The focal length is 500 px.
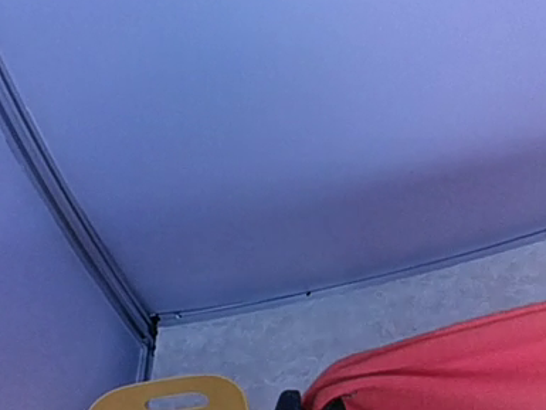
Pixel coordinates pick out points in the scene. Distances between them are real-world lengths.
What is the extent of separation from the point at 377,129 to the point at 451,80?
0.111 m

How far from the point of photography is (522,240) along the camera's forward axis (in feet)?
2.352

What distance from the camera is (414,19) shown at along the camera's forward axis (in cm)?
52.0

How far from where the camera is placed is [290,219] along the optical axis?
692mm

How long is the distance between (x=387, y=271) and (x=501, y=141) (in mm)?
263

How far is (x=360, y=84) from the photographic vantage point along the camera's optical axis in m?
0.570

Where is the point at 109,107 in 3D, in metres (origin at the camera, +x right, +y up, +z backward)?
(-0.198, 0.115, -0.577)

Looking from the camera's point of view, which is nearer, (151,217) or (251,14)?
(251,14)

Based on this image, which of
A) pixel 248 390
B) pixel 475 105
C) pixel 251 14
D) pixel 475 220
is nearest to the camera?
pixel 251 14

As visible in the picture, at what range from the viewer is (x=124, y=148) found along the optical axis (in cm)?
61.2

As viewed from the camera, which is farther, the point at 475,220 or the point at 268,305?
the point at 268,305

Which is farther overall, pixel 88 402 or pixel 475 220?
pixel 475 220

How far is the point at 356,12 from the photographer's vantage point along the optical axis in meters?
0.515

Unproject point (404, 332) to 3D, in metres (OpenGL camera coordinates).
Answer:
(0.179, -0.178, -0.662)

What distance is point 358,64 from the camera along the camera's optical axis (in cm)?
55.5

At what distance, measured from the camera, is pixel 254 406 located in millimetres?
634

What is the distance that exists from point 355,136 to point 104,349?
1.525 ft

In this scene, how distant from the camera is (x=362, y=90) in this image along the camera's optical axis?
0.575 meters

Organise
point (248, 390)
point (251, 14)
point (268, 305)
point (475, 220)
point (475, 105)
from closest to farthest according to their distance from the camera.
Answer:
1. point (251, 14)
2. point (475, 105)
3. point (248, 390)
4. point (475, 220)
5. point (268, 305)

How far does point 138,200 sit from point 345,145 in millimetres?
285

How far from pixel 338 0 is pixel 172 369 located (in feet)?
1.818

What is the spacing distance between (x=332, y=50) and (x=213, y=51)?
134 mm

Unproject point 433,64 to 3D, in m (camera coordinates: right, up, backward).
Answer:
(0.189, 0.165, -0.556)
